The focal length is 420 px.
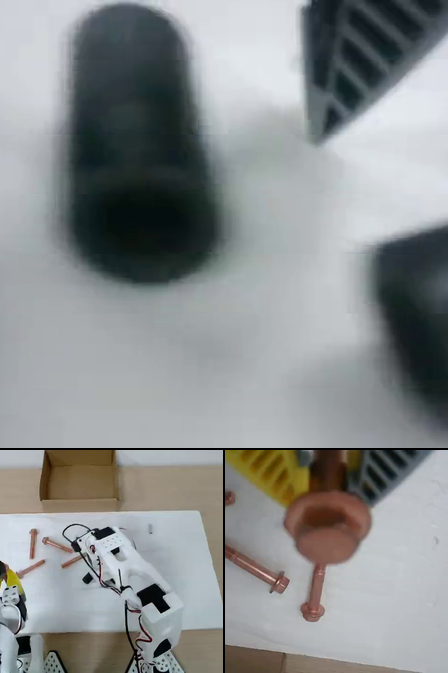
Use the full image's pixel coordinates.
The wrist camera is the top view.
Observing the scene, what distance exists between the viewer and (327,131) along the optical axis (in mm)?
89

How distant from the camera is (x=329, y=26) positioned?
69 millimetres

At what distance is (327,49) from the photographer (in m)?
0.071

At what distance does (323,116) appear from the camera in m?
0.084

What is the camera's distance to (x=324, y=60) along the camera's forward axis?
0.073 meters

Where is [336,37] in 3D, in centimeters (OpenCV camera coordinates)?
(1.8, -3.0, 6.9)

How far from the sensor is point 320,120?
86mm

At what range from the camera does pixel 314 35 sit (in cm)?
7.1

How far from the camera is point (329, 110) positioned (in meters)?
0.082
